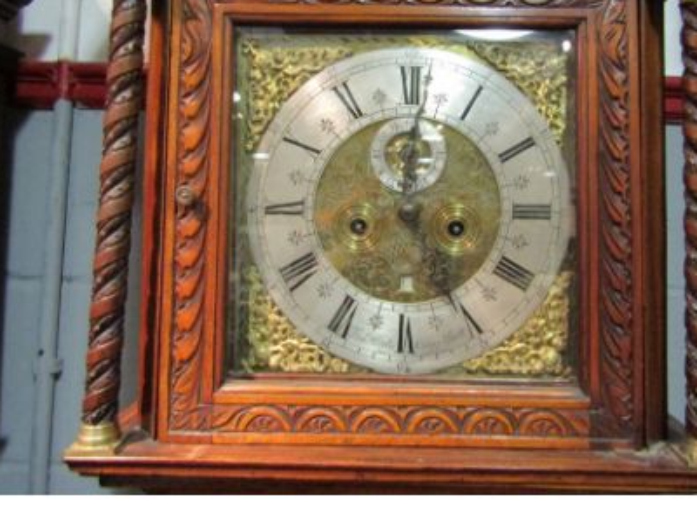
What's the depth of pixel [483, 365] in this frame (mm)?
898mm
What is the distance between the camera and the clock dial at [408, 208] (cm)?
90.4cm
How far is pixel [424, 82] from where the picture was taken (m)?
0.914m
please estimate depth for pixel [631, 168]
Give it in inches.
34.8in
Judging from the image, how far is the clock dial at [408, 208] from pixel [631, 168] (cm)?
19.7cm
